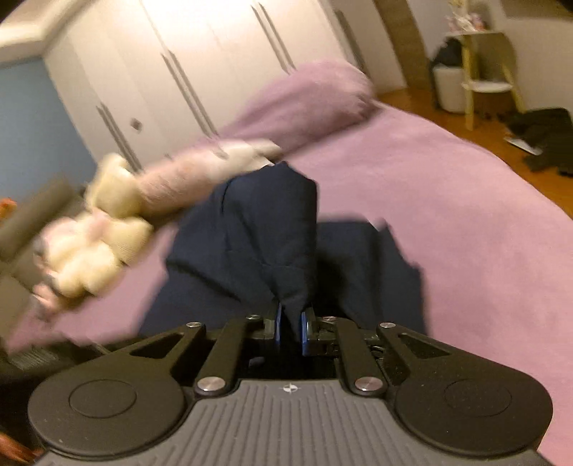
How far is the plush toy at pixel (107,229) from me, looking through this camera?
75.4 cm

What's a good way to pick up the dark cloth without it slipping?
Pinch a fold firmly and lift slowly

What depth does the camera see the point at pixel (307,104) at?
71.2 cm

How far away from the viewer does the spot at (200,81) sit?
176.4 cm

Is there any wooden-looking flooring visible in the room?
Yes, at the upper right

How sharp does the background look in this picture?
Quite blurry

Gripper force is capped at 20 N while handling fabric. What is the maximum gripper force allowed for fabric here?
20 N

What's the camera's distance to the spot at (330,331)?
9.9 cm

